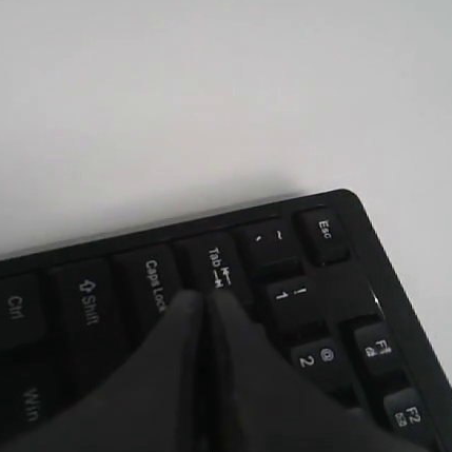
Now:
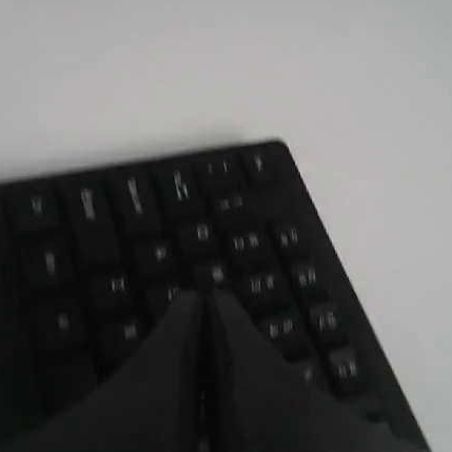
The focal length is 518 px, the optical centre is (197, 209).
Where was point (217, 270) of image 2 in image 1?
hidden
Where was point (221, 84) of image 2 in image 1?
[266, 117]
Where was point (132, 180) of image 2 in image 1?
[152, 264]
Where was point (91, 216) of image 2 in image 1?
[92, 317]
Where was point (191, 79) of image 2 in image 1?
[226, 110]
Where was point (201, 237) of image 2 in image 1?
hidden
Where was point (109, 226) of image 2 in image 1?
[118, 331]
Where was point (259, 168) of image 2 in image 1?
[327, 237]
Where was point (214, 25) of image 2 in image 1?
[254, 41]
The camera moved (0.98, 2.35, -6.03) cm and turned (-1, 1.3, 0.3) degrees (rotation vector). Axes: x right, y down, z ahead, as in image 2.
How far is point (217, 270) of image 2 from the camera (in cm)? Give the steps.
In image 1: hidden, so can't triangulate
Depth ≈ 19.7 cm
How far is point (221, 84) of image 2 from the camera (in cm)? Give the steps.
In image 1: (266, 117)
Lens distortion: small
Without the rotation = (266, 117) rotated by (1, -1.3, -0.3) degrees = (254, 108)
Shift in x = 254 - 221 = 33 px
Pixels from centre = 254 - 197 = 57 px
Depth = (focal length · move right - pixels from centre · move ahead) / shift = (518 · 0.98 - 57 · (-6.03)) / 33 = (507.64 - (-343.71)) / 33 = 851.35 / 33 = 25.8 cm
